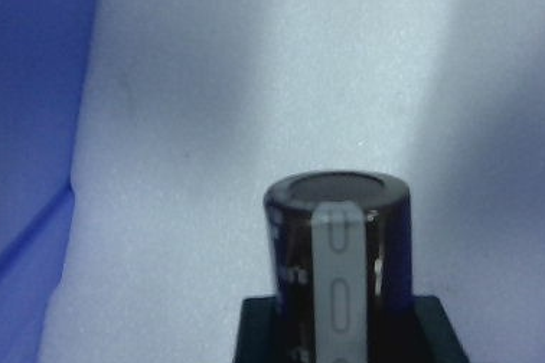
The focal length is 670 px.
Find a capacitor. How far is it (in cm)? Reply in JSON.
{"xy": [339, 226], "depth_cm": 13.3}
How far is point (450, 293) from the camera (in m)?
0.244
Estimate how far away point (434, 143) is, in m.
0.233
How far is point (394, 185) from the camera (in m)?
0.149
